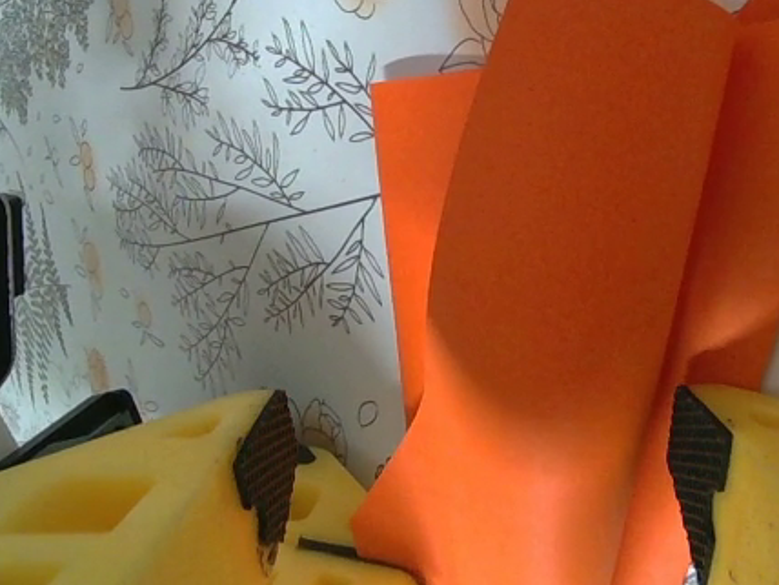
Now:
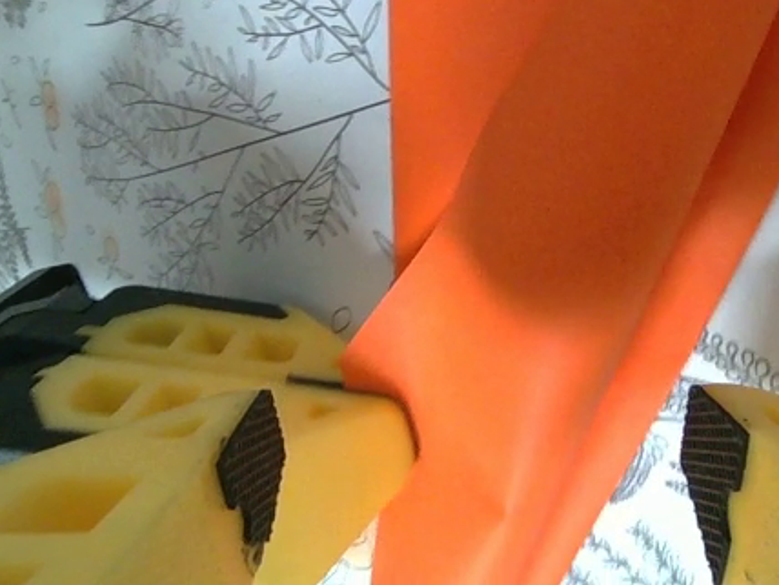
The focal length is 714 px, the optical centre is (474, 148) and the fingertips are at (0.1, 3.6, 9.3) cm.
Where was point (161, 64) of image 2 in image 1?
[189, 132]
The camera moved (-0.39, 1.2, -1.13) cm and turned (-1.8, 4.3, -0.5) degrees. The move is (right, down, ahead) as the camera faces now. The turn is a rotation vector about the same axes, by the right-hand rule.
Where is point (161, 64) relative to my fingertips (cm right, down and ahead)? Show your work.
Same point in image 1: (189, 132)
Lens distortion: small
Corrected for the turn = (189, 132) rotated by (1.8, -4.3, 0.5) degrees = (125, 106)
Shift in y = 106 − 64 = 42 px
Pixels from centre = 106 − 148 = -42 px
Depth = (focal length × move down − pixels from centre × move ahead) / shift = (714 × 1.2 − (-42) × (-1.13)) / 42 = (856.8 − 47.46) / 42 = 809.34 / 42 = 19.3 cm
Right of the camera = (x − centre x) × depth / focal length = (161 − 474) × 19.3 / 714 = -8.5 cm
Down from the camera = (y − centre y) × depth / focal length = (64 − 148) × 19.3 / 714 = -2.3 cm
From the fingertips = (right, down, depth) − fingertips = (-8.5, -2.3, 19.3) − (0.1, 3.6, 9.3) = (-8.6, -5.9, 10.0) cm
Between the fingers? no
